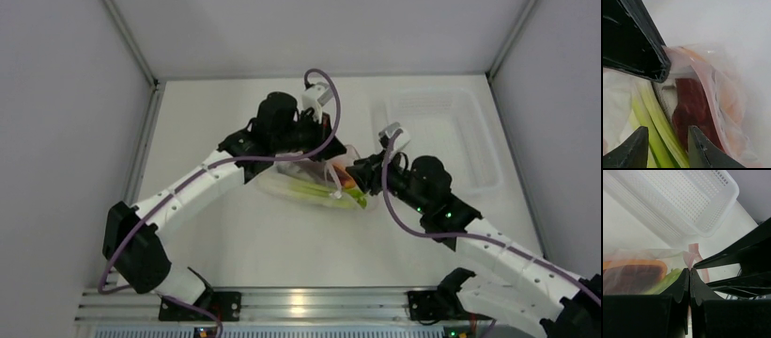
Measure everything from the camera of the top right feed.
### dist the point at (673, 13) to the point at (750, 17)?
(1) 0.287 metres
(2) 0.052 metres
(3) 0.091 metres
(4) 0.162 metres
4

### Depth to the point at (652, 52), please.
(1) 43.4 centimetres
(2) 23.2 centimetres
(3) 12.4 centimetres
3

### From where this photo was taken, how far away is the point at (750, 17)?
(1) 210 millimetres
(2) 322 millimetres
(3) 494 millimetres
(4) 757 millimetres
3

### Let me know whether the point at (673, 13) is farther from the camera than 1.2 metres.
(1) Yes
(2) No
2

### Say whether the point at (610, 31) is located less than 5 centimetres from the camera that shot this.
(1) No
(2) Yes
1

